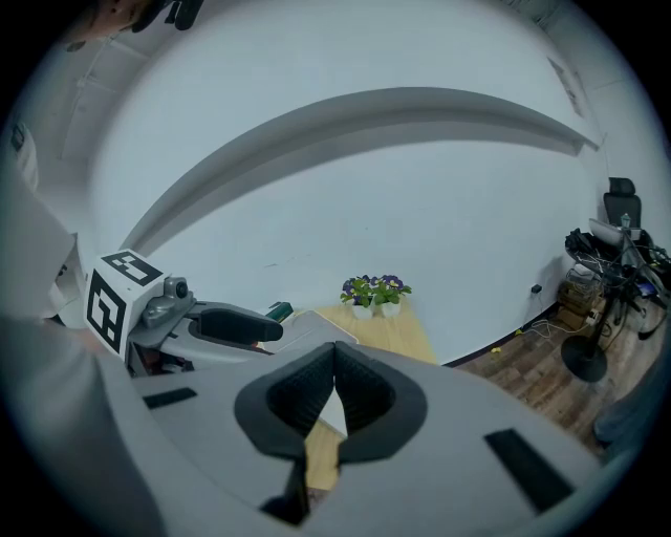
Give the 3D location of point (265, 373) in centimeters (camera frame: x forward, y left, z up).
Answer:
(5.8, 3.1, -4.7)

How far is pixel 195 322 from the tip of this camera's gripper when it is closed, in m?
0.141

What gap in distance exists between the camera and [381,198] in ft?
1.924

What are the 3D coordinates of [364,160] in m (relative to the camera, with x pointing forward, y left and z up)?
(0.547, -0.109, 0.413)

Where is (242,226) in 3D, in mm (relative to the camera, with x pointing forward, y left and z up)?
(654, 429, 186)

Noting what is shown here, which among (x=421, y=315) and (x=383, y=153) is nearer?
(x=383, y=153)

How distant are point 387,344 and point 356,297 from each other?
0.563 ft

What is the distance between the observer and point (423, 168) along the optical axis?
21.12 inches

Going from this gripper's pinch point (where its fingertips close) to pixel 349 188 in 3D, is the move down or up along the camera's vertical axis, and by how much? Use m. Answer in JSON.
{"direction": "up", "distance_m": 0.361}

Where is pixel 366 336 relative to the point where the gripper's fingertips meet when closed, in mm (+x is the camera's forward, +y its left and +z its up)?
(362, -101, -165)

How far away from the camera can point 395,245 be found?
0.636m

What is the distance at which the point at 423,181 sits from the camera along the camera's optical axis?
55.3cm

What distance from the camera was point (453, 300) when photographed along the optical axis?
69.3cm

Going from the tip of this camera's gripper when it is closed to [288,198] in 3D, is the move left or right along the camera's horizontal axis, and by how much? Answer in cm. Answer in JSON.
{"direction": "left", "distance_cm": 18.8}

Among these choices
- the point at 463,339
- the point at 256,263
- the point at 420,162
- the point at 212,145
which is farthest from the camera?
the point at 463,339

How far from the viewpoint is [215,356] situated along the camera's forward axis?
94mm

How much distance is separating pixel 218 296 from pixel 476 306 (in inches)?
57.26

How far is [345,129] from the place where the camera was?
51.1 cm

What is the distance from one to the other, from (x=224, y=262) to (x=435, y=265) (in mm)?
1022

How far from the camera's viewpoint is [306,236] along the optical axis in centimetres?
65.0

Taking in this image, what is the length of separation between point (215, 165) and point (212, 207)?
0.703 feet

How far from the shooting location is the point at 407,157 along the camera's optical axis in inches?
20.86

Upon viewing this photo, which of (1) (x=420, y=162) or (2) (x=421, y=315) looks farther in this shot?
(2) (x=421, y=315)

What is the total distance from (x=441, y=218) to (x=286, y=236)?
0.671 metres

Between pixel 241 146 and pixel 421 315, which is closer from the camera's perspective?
pixel 241 146

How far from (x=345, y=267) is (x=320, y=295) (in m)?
0.176

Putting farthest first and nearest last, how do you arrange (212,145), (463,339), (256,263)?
(463,339) → (256,263) → (212,145)
